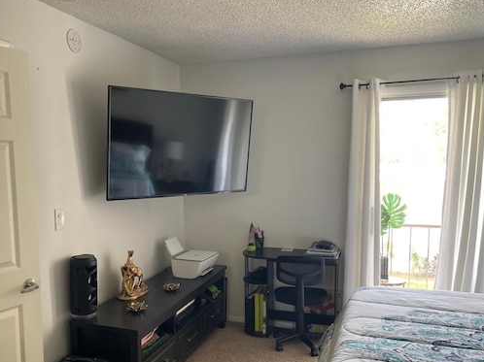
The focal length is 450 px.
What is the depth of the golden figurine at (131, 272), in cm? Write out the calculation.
Edges: (133, 250), (129, 301)
Physical size ≈ 36.4 cm
Size in pixels = √((133 − 129)² + (301 − 250)²) = 51 px
Distance = focal length × physical size / size in pixels = 450 × 36.4 / 51 = 321.2 cm
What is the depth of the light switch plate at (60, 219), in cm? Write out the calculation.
Edges: (59, 208), (60, 230)
Physical size ≈ 13.3 cm
Size in pixels = √((60 − 59)² + (230 − 208)²) = 22 px
Distance = focal length × physical size / size in pixels = 450 × 13.3 / 22 = 272.0 cm
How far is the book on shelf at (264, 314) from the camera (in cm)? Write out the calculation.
Edges: (264, 294), (264, 334)
Physical size ≈ 35.2 cm
Size in pixels = 334 − 294 = 40 px
Distance = focal length × physical size / size in pixels = 450 × 35.2 / 40 = 396.0 cm
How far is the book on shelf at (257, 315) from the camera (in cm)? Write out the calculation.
Edges: (258, 293), (258, 332)
Physical size ≈ 34.8 cm
Size in pixels = 332 − 293 = 39 px
Distance = focal length × physical size / size in pixels = 450 × 34.8 / 39 = 401.5 cm
